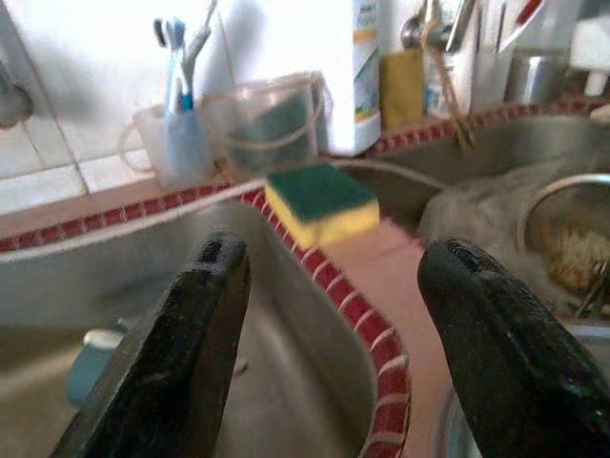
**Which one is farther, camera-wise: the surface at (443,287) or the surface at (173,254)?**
The surface at (173,254).

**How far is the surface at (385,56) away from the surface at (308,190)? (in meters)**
0.261 metres.

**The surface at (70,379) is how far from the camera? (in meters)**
0.325 metres.

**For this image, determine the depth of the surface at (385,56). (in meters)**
0.489 metres.

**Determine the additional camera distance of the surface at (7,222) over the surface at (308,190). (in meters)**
0.061 metres.

